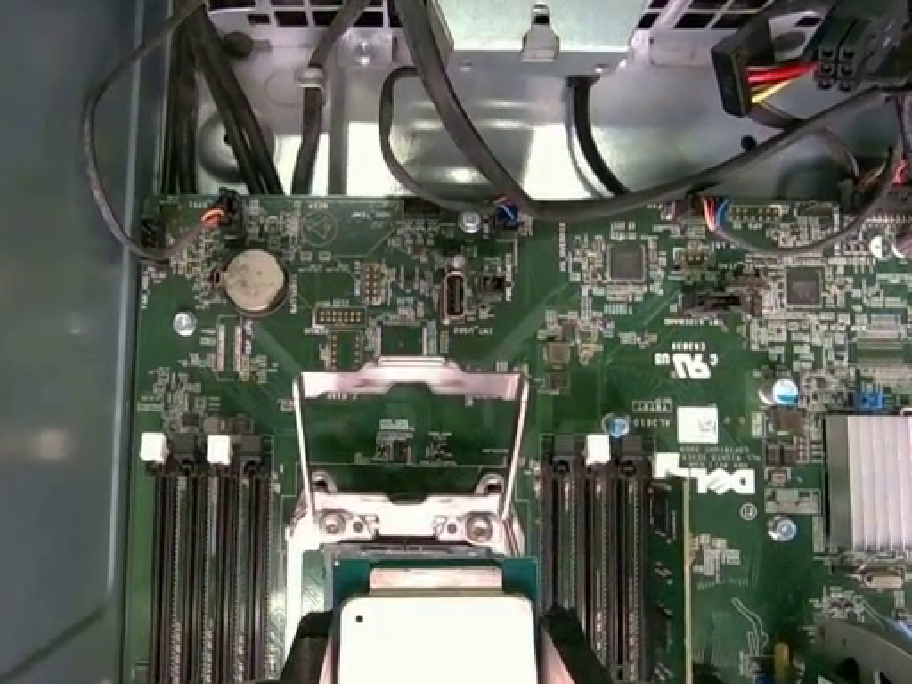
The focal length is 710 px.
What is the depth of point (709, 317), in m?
0.231
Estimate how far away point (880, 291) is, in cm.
23.0
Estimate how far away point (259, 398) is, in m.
0.232
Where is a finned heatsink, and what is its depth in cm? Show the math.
Pixel: (887, 462)
Edge pixels: (888, 417), (888, 549)
Span in pixels = 549 - 417 = 132 px
True span: about 4.0 cm
Distance from the camera = focal length * true span / span in pixels = 710 * 4.0 / 132 = 21.5 cm
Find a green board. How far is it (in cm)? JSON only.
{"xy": [629, 316], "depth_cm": 23.1}
